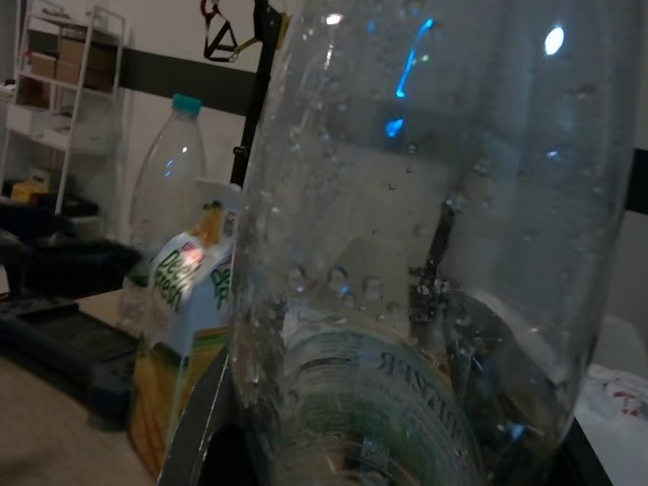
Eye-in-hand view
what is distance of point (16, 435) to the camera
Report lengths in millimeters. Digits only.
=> 321
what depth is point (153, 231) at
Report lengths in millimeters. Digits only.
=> 457
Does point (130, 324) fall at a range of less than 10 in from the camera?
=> No.
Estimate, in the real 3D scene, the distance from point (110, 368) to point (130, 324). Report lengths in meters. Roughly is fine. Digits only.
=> 0.12
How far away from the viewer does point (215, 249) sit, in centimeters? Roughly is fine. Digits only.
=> 29
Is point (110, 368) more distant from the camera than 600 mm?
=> No.
